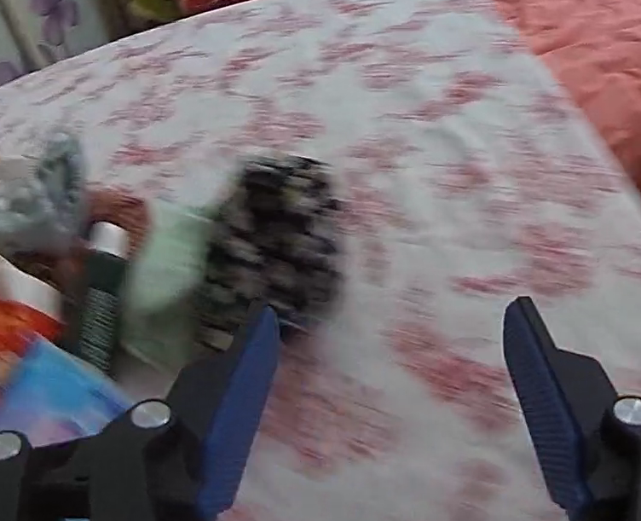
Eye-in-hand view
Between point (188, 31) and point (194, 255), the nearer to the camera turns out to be point (194, 255).
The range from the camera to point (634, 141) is 568 millimeters.
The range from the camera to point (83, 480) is 73 millimeters.
